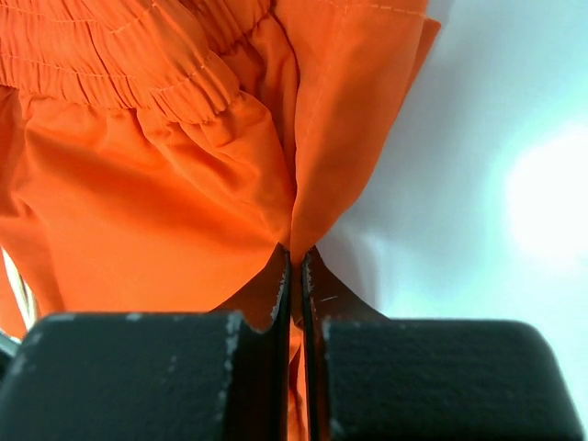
depth reading for the spot at (577, 219) ... 13.1 centimeters
straight-line distance the spot at (273, 153) to the spot at (577, 219) ... 12.1 centimeters
depth to the spot at (558, 131) ... 12.2 centimeters
depth at the spot at (511, 50) ... 11.8 centimeters
farther of the spot at (462, 97) and the spot at (162, 105) ... The spot at (162, 105)
the spot at (123, 166) behind the spot at (273, 153) (depth) ... 3.9 centimeters
